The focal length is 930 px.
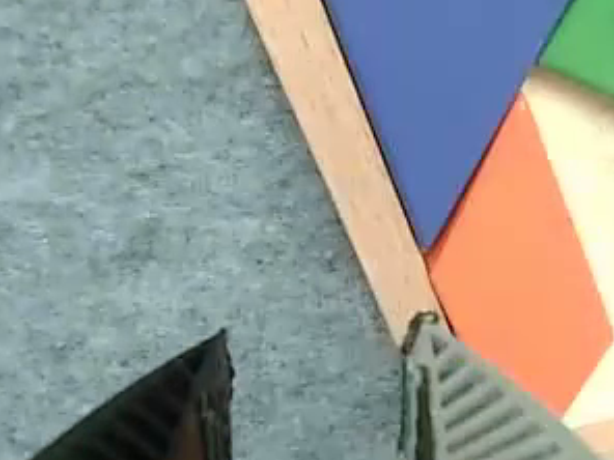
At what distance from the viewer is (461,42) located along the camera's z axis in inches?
5.38

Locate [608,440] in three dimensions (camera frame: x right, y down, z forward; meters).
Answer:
(0.056, 0.039, 0.177)

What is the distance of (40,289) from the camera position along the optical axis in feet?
0.555

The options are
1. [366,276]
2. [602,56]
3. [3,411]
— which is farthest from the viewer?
[3,411]

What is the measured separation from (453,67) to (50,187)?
0.071 metres

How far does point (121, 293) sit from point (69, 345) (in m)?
0.016

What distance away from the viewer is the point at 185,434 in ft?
0.368

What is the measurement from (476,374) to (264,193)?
0.188 ft

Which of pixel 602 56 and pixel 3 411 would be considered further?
pixel 3 411

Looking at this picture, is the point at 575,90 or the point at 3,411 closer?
the point at 575,90

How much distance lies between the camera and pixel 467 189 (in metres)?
0.149

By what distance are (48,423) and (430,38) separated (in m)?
0.107

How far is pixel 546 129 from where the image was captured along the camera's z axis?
0.496 ft

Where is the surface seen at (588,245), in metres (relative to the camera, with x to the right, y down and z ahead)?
(0.048, 0.003, 0.162)

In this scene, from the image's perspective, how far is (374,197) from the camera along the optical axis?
0.150 m

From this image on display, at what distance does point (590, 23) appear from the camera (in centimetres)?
13.5

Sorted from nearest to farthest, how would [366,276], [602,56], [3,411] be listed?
[602,56]
[366,276]
[3,411]

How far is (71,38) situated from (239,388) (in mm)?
74

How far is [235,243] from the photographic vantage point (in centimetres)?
16.4

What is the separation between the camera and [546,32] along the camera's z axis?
0.135 m

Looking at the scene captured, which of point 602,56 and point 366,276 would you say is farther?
point 366,276

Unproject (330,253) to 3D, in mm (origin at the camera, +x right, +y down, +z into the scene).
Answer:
(4, 4, 165)

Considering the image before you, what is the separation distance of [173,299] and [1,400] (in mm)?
42
